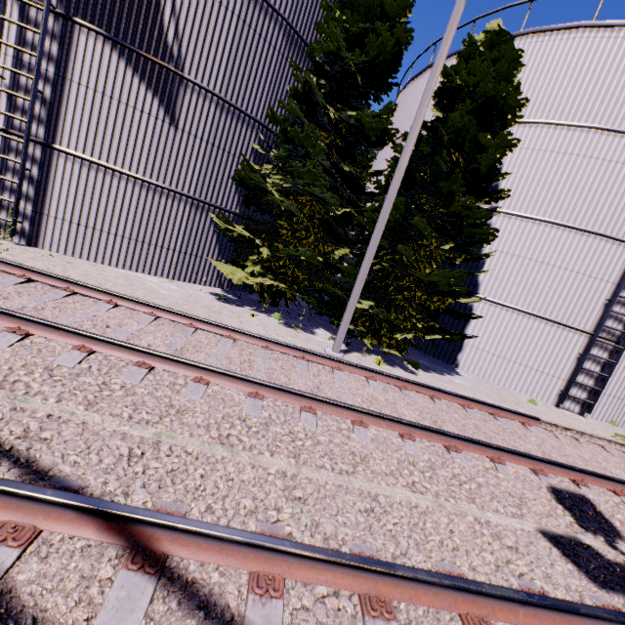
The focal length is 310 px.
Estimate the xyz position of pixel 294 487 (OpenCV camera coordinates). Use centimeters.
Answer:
(-18, 175, 311)

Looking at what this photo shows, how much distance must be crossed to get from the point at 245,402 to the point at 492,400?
7.91m

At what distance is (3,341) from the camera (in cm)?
375

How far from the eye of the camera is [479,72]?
9.13 metres

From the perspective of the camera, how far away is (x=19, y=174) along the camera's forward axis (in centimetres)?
815

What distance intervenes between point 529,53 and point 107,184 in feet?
48.3

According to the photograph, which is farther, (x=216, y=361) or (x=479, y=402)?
(x=479, y=402)

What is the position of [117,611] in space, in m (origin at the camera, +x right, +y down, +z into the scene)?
(-1.05, 1.62, 1.69)

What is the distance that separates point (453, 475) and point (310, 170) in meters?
7.99

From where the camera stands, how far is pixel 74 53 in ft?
26.3

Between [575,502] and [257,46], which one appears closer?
[575,502]

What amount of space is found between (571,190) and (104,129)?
47.5ft

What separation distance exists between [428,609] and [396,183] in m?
7.46

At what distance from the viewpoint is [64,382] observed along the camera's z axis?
352 centimetres

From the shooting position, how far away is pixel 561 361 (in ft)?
35.8

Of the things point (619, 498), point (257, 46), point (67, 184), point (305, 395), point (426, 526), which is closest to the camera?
point (426, 526)

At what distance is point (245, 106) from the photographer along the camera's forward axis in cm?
1012

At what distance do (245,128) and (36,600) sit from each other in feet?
38.0

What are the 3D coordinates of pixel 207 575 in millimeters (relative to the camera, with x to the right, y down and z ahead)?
(-674, 1689, 2006)

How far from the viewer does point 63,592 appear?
1.70m

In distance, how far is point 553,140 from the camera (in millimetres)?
10570

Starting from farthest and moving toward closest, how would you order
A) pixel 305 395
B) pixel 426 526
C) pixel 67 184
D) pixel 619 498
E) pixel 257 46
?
pixel 257 46
pixel 67 184
pixel 619 498
pixel 305 395
pixel 426 526
